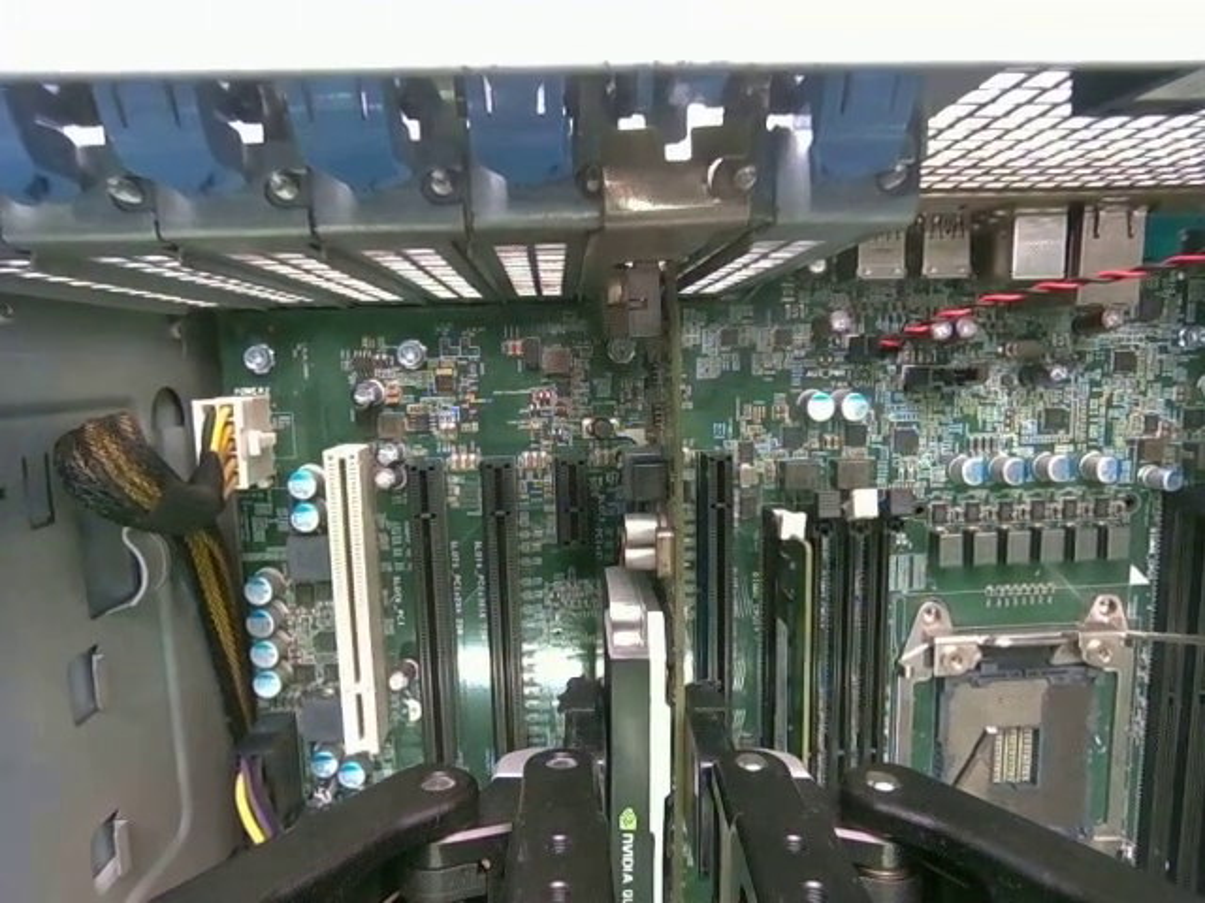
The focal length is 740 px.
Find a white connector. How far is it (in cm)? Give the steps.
Location: (253, 409)
Edges: (232, 396), (239, 489)
Size in the image = √((239 - 232)² + (489 - 396)²) = 93 px
True size ≈ 2.4 cm
Depth = focal length × true size / size in the image = 740 × 2.4 / 93 = 19.1 cm
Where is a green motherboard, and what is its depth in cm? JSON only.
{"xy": [868, 527], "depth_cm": 21.0}
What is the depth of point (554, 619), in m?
0.22
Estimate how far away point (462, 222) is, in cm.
10.1
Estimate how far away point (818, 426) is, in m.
0.22
